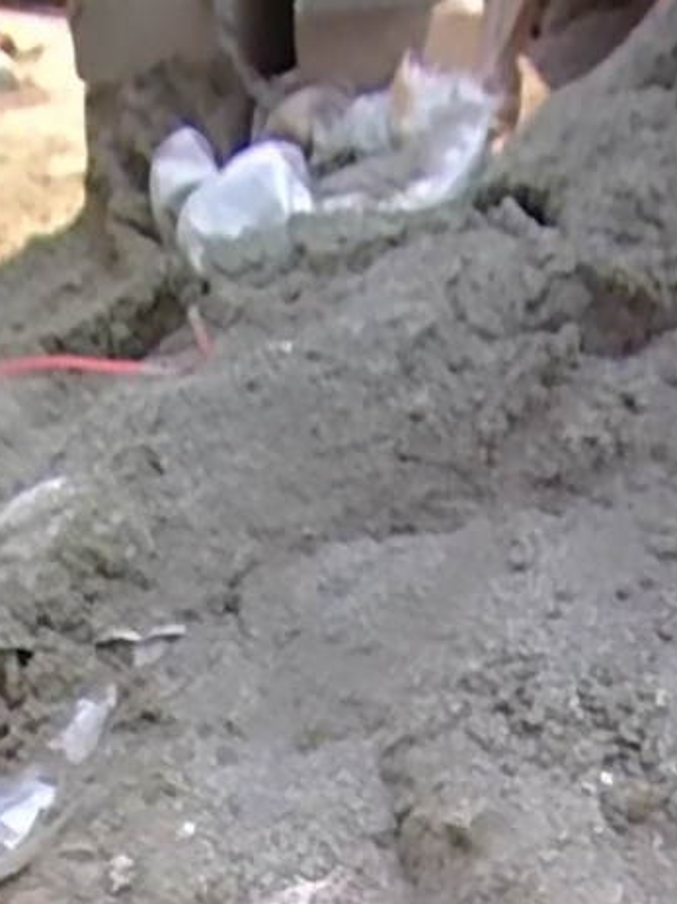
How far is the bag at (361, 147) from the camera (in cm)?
122.2
